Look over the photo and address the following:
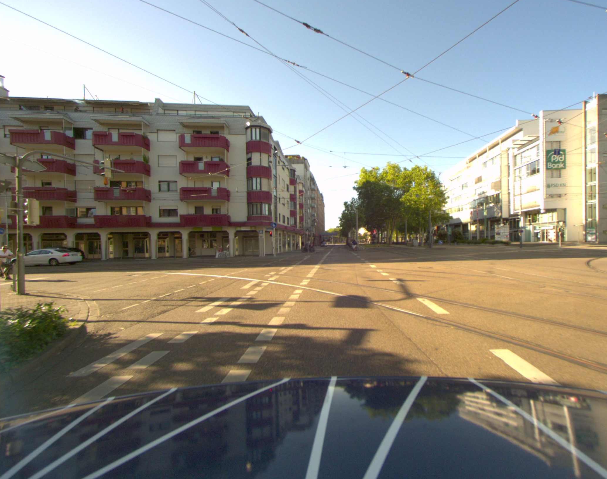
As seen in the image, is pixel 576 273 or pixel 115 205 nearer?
pixel 576 273

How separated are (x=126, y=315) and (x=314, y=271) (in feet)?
27.9

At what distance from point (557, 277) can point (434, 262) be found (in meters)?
8.77

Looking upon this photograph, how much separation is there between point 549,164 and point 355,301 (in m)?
59.4

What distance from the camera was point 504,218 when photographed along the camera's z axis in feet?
201

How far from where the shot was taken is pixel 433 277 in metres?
11.6

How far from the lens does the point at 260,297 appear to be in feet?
27.1

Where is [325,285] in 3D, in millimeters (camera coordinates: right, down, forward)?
(857, 1685, 9708)

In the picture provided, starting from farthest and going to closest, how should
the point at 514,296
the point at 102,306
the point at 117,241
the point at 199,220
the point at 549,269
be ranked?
the point at 117,241, the point at 199,220, the point at 549,269, the point at 102,306, the point at 514,296

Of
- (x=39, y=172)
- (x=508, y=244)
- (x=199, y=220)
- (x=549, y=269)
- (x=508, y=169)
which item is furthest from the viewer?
(x=508, y=169)

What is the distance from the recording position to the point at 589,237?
40.4m

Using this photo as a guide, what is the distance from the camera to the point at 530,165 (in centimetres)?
4899

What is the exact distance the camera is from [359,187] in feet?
254

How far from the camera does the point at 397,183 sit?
63.5 metres

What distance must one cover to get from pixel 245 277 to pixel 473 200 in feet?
265

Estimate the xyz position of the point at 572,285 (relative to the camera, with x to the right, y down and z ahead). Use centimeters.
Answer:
(950, 163, 829)

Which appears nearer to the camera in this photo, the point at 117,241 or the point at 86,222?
the point at 86,222

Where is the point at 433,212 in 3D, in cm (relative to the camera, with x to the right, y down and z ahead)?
(2402, -493, 4636)

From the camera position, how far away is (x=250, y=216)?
30489mm

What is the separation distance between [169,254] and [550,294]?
3632 centimetres

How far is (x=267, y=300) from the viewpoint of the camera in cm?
780

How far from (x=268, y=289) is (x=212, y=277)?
5.08 meters

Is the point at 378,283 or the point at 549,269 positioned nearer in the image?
the point at 378,283
